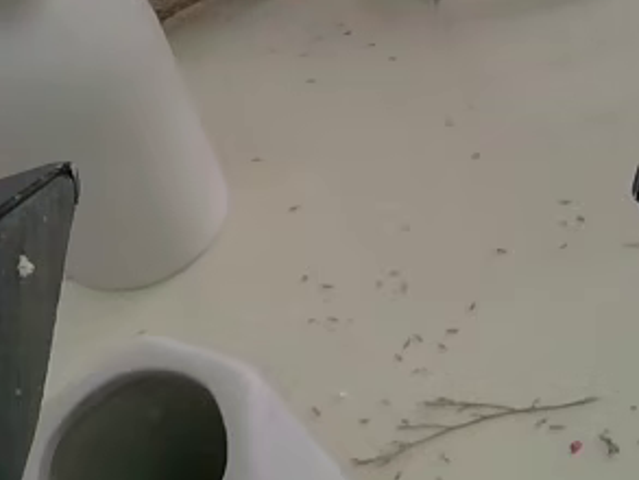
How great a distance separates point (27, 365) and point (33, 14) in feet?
0.650

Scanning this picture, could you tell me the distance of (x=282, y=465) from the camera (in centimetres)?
13.2

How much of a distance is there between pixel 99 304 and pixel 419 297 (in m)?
0.125

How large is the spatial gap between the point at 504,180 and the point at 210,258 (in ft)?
0.387

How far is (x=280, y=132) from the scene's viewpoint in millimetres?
377

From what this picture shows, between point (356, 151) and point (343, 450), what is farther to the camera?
point (356, 151)

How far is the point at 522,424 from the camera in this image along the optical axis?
0.892 ft

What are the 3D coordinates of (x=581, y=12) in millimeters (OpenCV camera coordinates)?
(118, -102, 383)

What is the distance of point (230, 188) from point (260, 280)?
0.170 feet

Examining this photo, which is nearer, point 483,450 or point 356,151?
point 483,450

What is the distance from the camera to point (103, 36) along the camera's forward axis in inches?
10.70

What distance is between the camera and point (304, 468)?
0.461ft

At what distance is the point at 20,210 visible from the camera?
8.5 cm

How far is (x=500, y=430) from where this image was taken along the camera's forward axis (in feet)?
0.894

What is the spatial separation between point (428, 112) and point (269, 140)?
0.070 metres

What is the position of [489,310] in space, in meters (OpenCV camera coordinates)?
(0.057, 0.024, 0.299)

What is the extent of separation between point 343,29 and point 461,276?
0.156 meters

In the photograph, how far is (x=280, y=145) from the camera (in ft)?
1.216

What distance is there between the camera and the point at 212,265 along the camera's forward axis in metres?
0.338

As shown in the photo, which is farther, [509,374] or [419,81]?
[419,81]

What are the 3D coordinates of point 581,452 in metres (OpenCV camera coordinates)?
(0.076, 0.061, 0.263)
